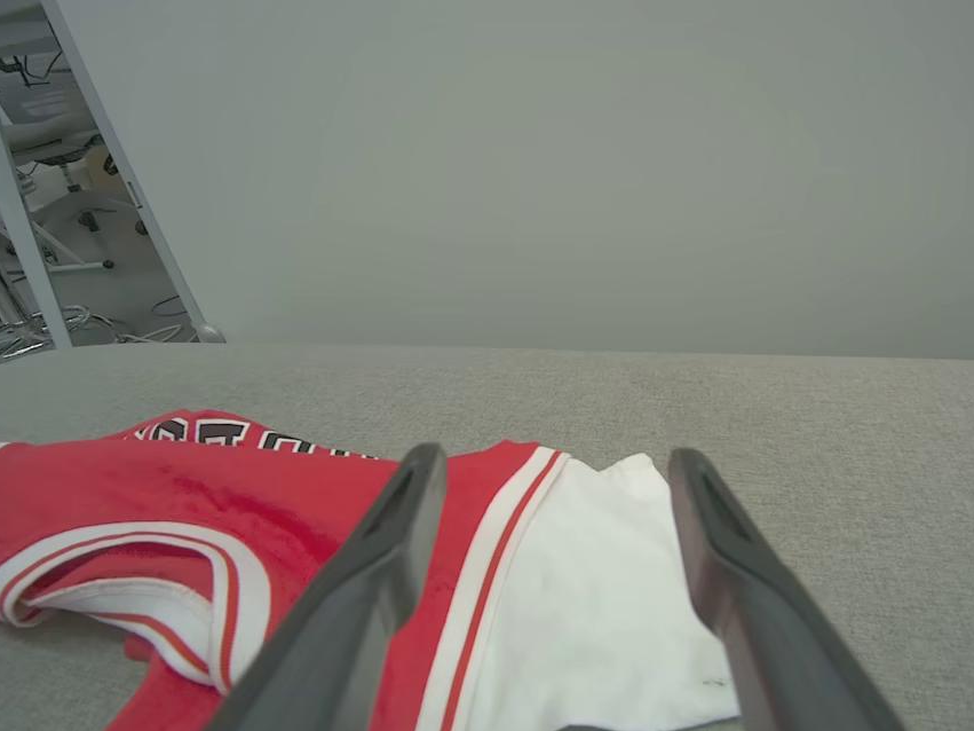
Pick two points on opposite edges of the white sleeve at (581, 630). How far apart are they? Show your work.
Physical size ≈ 10.9 cm
Endpoints: (558, 475), (597, 727)
Size in the image = √((597 − 558)² + (727 − 475)²) = 255 px
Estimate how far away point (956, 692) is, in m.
0.190
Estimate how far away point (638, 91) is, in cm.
49.5
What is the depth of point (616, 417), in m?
0.342
